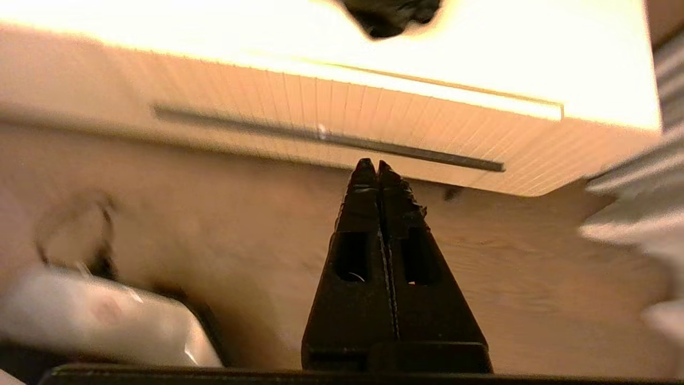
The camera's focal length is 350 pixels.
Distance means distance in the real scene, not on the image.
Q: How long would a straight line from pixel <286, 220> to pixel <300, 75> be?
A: That's roughly 42.3 centimeters.
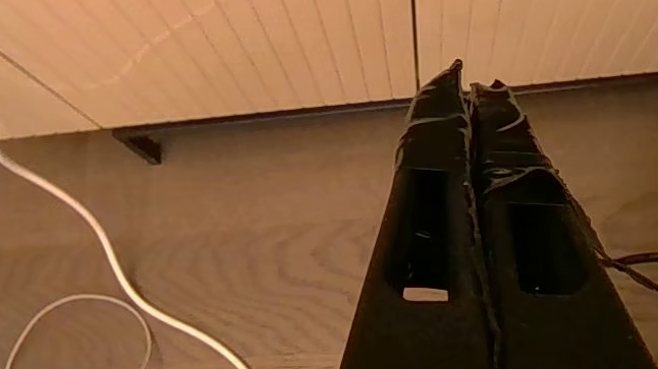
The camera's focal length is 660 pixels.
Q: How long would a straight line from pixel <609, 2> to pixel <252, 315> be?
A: That's roughly 59.0 centimeters.
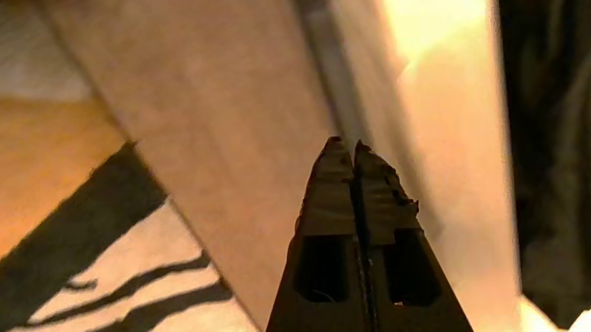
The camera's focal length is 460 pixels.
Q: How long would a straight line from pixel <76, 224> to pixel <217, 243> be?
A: That's roughly 17.5 centimeters.
